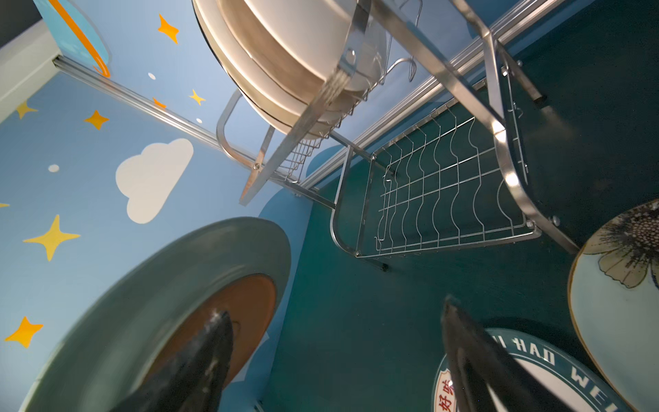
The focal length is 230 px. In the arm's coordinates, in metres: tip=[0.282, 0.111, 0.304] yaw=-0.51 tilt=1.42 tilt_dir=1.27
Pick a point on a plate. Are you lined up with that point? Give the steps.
Plate: at (573, 382)
Going straight down, the gripper lands at: (600, 411)
Error right in the picture ≈ -0.005 m
Error up in the picture ≈ 0.020 m
Picture right, in the arm's axes = (cos(yaw), sin(yaw)) = (cos(-0.51), sin(-0.51)) = (0.873, -0.488)
Picture up, in the arm's axes = (-sin(yaw), cos(yaw)) = (0.488, 0.873)
Move = error right * picture right + error up * picture up = -0.005 * (0.873, -0.488) + 0.020 * (0.488, 0.873) = (0.005, 0.020) m
New position = tip + move = (0.282, 0.111) + (0.005, 0.020) = (0.287, 0.131) m
Length of the move = sqrt(0.005^2 + 0.020^2) = 0.021 m
Lined up (within 0.02 m)? 0.021 >= 0.02, so no
